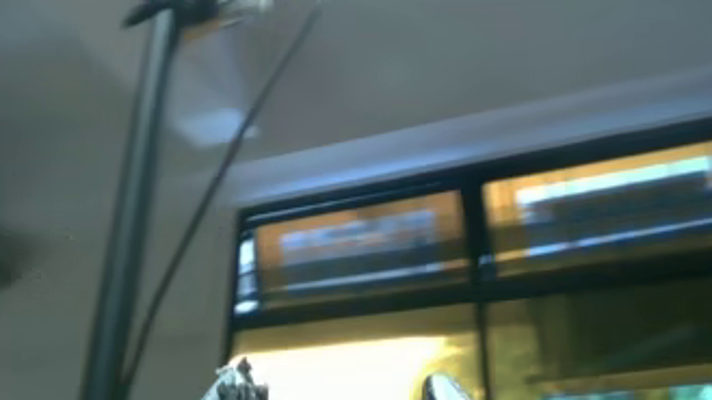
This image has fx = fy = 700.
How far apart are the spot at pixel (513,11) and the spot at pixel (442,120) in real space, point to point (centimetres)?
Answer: 73.3 centimetres
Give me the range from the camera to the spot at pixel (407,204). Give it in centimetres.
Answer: 382.5 centimetres
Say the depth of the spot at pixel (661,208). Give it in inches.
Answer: 130.7 inches
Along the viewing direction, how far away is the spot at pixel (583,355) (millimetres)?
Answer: 3234 millimetres
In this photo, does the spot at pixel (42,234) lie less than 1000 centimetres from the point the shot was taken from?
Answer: Yes
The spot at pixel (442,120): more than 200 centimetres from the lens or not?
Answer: Yes
